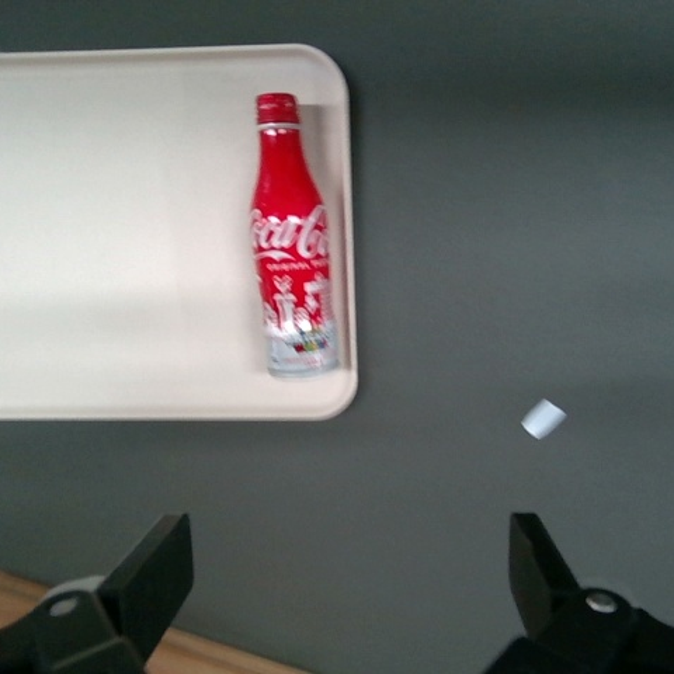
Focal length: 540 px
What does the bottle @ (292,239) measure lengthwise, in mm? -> The longest measurement of the bottle @ (292,239) is around 192 mm.
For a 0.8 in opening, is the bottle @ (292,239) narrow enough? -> No
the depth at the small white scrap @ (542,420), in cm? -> Seen from the camera, the small white scrap @ (542,420) lies at a depth of 43.0 cm.
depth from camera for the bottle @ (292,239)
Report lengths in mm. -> The distance from the camera to the bottle @ (292,239) is 365 mm.
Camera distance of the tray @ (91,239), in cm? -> The distance between the lens and the tray @ (91,239) is 40.8 cm.
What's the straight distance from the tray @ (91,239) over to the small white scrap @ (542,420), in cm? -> The Euclidean distance from the tray @ (91,239) to the small white scrap @ (542,420) measures 37.6 cm.
